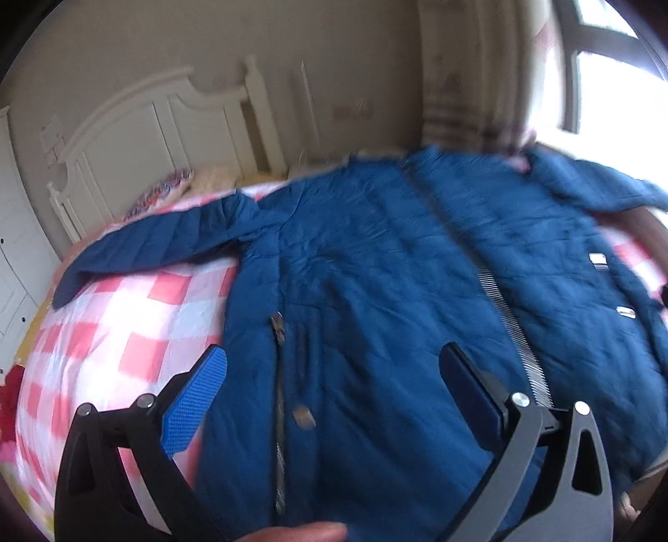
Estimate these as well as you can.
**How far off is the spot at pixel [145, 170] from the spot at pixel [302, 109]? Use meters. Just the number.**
0.830

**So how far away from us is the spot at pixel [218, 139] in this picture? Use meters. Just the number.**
0.966

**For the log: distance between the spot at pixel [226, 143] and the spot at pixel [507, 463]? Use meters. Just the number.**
1.250

